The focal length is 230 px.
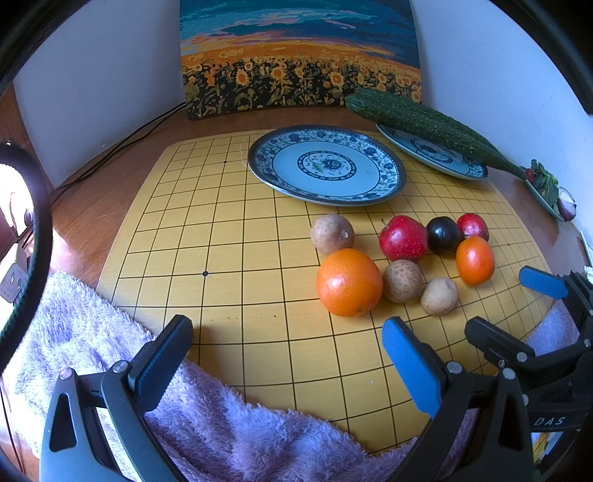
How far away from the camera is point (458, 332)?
0.346 feet

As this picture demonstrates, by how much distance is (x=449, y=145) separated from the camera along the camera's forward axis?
8.44 inches

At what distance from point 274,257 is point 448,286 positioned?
0.107 m

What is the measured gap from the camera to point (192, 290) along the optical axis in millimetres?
127

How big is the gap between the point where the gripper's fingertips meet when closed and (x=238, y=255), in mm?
47

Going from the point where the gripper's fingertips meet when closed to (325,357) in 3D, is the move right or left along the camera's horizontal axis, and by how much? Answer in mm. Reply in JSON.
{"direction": "right", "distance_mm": 20}

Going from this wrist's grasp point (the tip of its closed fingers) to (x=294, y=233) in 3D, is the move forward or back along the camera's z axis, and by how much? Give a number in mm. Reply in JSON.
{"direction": "forward", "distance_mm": 23}

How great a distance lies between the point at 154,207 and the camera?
0.575ft

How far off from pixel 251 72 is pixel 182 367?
16.39 inches

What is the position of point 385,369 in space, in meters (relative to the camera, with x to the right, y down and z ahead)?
(0.051, 0.060, 0.098)

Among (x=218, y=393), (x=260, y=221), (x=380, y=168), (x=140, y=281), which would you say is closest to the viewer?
(x=218, y=393)

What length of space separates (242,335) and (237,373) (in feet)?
0.067

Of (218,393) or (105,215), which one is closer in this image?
(218,393)

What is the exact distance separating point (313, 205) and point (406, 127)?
186mm

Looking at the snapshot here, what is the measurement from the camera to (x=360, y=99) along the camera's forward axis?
227 millimetres

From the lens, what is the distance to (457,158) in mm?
242

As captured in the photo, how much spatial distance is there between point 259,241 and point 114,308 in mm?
105

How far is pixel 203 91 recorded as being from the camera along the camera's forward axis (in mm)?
294

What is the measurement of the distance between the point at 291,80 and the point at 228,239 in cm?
33.9

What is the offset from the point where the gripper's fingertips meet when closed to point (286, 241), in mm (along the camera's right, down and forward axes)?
(0, -42, 19)

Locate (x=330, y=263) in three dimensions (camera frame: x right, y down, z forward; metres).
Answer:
(0.021, 0.005, 0.107)

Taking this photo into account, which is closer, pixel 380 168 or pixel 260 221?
pixel 260 221

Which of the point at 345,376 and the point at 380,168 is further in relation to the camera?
the point at 380,168

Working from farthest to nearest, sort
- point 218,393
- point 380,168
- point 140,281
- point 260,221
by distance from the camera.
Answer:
1. point 380,168
2. point 260,221
3. point 140,281
4. point 218,393

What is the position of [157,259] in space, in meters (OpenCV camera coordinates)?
(-0.090, 0.004, 0.140)

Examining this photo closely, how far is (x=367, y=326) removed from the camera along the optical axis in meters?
0.113

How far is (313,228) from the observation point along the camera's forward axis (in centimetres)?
13.1
